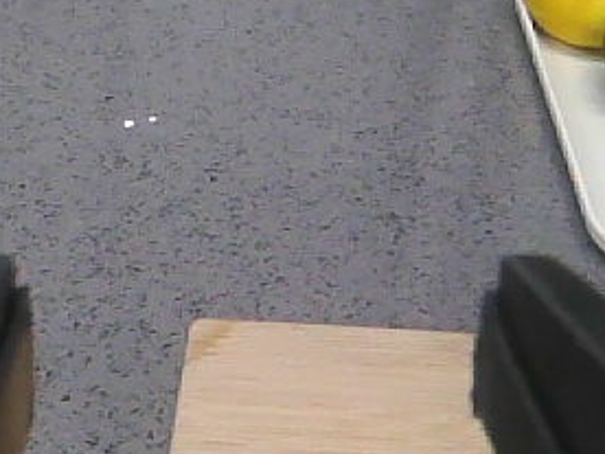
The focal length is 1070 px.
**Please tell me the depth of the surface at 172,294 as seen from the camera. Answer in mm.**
Measured from the camera, the surface at 172,294 is 407 millimetres away.

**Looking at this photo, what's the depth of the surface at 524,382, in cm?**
The surface at 524,382 appears at a camera distance of 11.1 centimetres.

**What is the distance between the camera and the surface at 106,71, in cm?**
The surface at 106,71 lies at roughly 53.7 centimetres from the camera.

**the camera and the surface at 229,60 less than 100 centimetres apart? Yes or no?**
yes

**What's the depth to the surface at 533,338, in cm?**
The surface at 533,338 lies at roughly 10.8 centimetres from the camera.

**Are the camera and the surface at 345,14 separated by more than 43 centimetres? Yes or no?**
yes

